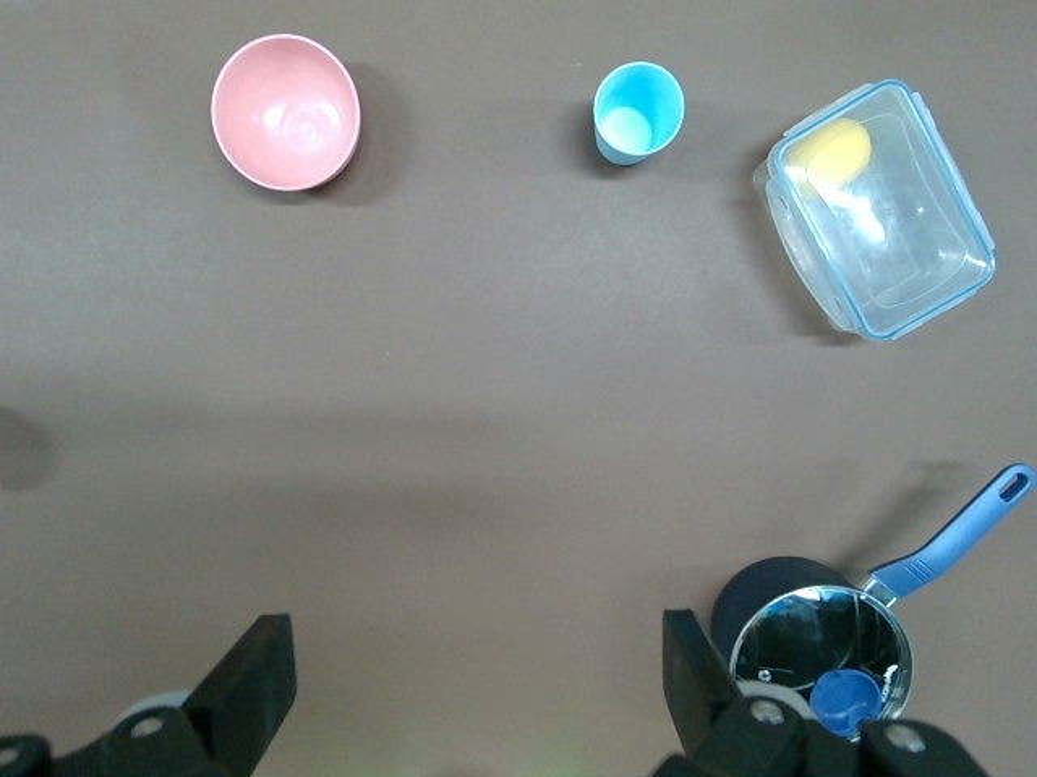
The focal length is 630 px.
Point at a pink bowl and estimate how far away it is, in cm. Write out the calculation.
Position in the image: (285, 104)
Endpoints: (285, 34), (285, 190)
Apparent span = 190 − 34 = 156 px
True span ≈ 13.4 cm
Depth = focal length × true span ÷ apparent span = 630 × 13.4 ÷ 156 = 54.1 cm
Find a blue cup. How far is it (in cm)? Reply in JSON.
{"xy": [639, 101], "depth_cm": 57.6}
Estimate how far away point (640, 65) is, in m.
0.524
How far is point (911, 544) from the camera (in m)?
0.649
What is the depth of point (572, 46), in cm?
59.6
